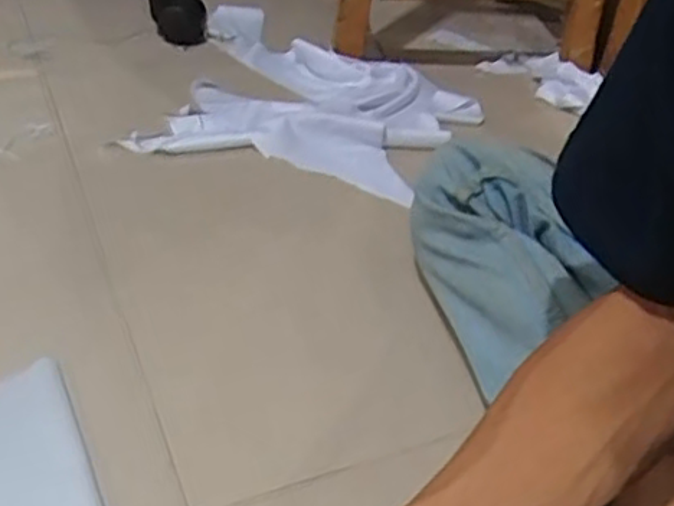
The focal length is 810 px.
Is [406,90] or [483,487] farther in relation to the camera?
[406,90]

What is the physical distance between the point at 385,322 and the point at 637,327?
0.273m

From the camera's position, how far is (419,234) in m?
0.634

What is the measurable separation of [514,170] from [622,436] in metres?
0.266

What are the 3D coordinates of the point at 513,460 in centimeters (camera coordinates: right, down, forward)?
(8.1, 9.6, 37.0)

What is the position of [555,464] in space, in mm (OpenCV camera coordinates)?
(100, 97, 369)

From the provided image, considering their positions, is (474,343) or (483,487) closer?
(483,487)

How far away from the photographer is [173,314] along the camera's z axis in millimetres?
623

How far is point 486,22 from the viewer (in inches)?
44.52

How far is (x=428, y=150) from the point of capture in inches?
32.58

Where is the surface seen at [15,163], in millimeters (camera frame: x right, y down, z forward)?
(-292, -81, 741)

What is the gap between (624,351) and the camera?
0.380 metres

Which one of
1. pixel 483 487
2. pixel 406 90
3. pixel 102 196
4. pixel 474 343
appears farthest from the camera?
pixel 406 90

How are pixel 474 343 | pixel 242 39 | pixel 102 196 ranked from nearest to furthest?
pixel 474 343 < pixel 102 196 < pixel 242 39

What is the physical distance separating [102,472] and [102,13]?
2.264ft

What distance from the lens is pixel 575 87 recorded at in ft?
3.094

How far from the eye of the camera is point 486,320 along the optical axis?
0.573m

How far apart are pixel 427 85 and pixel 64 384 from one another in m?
0.555

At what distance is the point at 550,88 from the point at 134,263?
0.548 metres

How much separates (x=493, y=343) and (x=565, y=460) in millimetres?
198

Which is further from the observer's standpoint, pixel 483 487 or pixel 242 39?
pixel 242 39

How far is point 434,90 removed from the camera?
3.048 ft

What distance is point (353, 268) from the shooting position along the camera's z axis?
69.3cm
